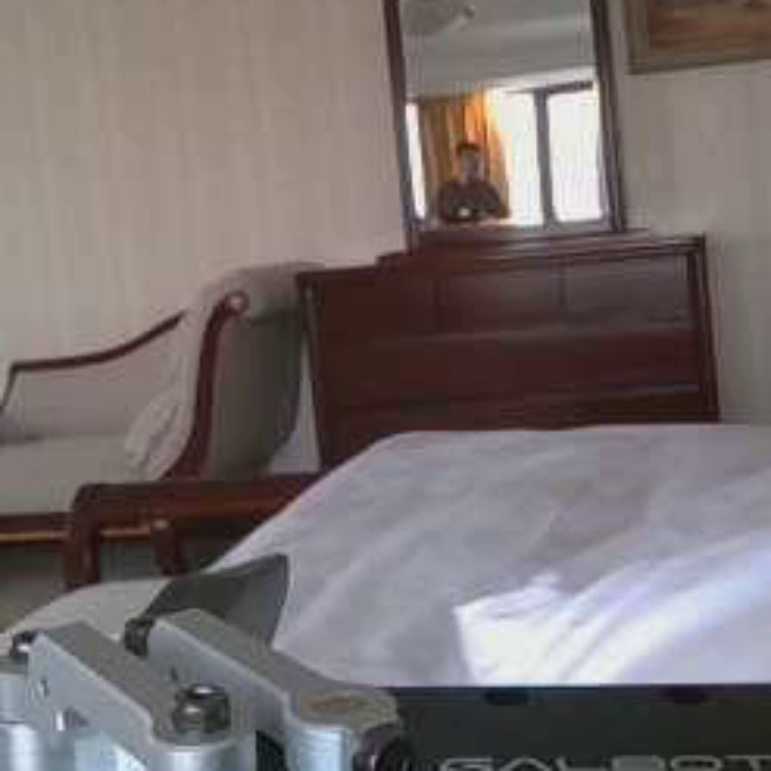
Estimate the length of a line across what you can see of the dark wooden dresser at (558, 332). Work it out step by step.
True span ≈ 113.3 cm
Edge pixels: (309, 363), (706, 315)
Span in pixels = sqrt((706 - 309)^2 + (363 - 315)^2) = 400 px
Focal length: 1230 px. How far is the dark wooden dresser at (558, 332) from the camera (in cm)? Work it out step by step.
Depth = focal length * true span / span in pixels = 1230 * 113.3 / 400 = 348.4 cm
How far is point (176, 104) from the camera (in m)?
4.034
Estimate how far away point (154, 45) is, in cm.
402.9
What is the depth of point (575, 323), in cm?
341.5
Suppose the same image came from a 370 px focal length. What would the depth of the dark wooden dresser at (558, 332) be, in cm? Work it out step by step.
Depth = focal length * true span / span in pixels = 370 * 113.3 / 400 = 104.8 cm
